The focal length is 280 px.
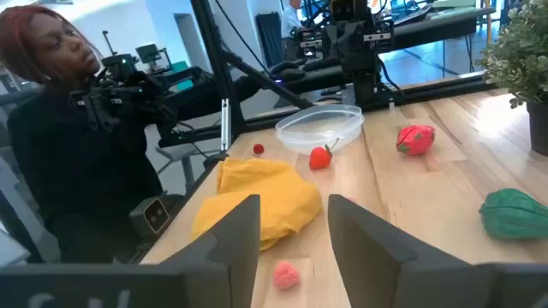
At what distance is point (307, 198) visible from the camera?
14.35 inches

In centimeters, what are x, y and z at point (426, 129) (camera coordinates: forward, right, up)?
(44.9, 25.4, 4.4)

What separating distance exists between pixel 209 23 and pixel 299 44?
27.6 cm

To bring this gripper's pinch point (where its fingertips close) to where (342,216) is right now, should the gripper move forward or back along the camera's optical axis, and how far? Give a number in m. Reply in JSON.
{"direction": "back", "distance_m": 0.020}

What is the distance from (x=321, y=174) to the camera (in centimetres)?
48.7

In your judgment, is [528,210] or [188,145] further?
[188,145]

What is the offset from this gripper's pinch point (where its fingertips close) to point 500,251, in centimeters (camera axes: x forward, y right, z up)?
(15.5, 21.1, -7.3)

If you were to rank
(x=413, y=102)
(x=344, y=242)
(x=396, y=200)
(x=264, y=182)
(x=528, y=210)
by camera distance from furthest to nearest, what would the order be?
(x=413, y=102) > (x=264, y=182) > (x=396, y=200) > (x=528, y=210) > (x=344, y=242)

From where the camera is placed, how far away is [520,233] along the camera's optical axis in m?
0.254

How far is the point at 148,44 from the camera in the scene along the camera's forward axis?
5.195 meters

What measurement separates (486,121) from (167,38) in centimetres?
587.9

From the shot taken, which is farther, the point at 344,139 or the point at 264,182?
the point at 344,139

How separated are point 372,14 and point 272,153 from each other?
341 mm

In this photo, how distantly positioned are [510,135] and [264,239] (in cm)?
43.5

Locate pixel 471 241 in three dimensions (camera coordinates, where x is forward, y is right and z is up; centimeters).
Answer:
(28.3, 20.7, -8.8)

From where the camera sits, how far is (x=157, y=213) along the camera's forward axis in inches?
17.25

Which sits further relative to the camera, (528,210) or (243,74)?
(243,74)

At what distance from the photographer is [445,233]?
300 millimetres

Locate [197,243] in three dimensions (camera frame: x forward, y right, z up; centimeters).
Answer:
(6.6, -1.8, -2.1)

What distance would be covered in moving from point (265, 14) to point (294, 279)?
542.2 cm

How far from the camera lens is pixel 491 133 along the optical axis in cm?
46.6

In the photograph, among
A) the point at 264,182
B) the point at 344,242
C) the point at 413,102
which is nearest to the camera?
the point at 344,242

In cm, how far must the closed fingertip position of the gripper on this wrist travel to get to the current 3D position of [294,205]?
25.0

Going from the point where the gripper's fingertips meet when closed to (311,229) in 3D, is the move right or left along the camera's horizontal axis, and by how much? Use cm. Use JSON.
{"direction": "right", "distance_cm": 4.2}

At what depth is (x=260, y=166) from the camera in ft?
1.663

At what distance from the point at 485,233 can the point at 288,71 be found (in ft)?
3.113

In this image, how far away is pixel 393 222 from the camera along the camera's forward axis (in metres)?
0.337
